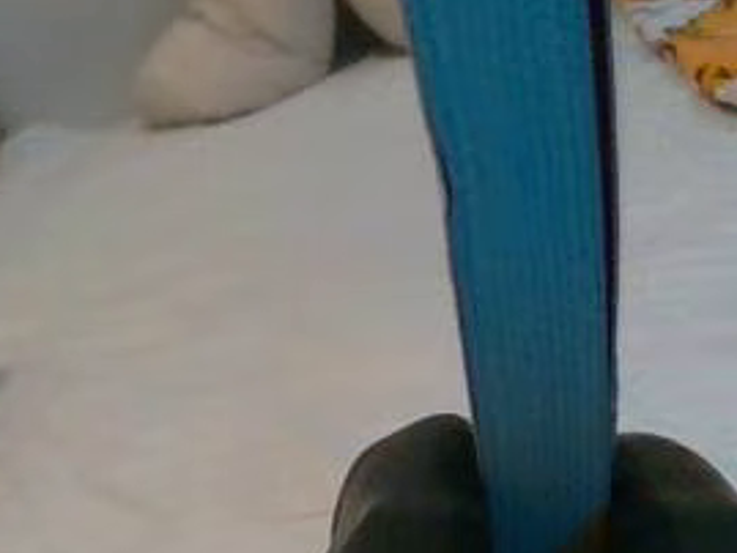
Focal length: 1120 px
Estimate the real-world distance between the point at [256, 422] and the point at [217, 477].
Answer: 4.9 cm.
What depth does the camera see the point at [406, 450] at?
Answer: 8.5 cm.
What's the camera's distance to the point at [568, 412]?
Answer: 7.5 cm.
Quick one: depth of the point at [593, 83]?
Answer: 6.8 cm.
